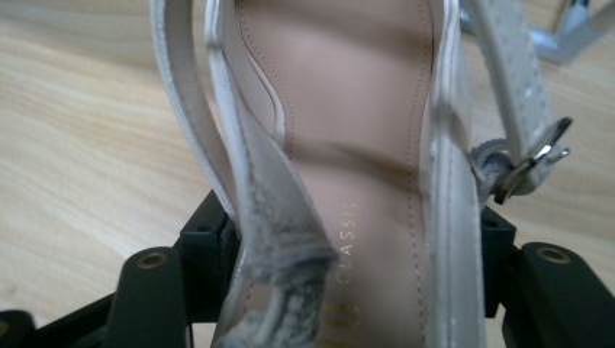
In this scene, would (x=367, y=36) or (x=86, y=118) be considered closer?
(x=367, y=36)

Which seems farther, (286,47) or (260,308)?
(286,47)

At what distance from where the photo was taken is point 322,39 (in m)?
0.102

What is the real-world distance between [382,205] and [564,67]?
0.150 m

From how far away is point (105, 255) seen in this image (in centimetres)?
16.5

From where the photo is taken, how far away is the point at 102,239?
166mm

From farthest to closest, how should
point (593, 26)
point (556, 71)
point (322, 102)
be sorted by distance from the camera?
point (556, 71), point (593, 26), point (322, 102)

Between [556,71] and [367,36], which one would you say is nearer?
[367,36]

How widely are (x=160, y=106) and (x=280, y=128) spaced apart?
101 millimetres

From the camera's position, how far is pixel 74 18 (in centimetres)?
18.1

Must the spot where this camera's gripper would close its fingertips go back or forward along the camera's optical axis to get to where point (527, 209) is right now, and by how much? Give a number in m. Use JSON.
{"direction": "forward", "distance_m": 0.045}

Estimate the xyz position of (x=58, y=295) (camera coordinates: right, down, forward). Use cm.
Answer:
(-12.9, 6.3, 16.3)

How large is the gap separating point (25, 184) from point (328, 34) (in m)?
0.182

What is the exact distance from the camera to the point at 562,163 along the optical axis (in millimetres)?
160

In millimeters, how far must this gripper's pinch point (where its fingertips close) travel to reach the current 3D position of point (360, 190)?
18

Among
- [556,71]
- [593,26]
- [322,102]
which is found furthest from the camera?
[556,71]

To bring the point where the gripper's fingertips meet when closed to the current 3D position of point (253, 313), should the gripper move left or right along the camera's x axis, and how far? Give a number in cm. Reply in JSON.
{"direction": "left", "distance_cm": 2.0}

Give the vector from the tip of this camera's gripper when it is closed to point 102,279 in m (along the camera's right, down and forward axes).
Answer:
(-0.116, 0.046, 0.051)

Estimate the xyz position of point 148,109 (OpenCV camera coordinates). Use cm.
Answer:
(-8.7, -3.6, 17.2)

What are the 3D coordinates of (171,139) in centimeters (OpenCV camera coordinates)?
(-7.3, -1.9, 17.0)

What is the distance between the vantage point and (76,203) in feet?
0.553

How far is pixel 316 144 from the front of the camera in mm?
102

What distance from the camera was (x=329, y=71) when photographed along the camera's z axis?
0.333ft

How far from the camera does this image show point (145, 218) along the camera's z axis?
0.544ft

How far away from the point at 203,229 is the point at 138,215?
0.382 feet

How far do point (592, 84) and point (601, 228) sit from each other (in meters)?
0.074

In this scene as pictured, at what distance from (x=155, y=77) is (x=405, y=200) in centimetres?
15.2
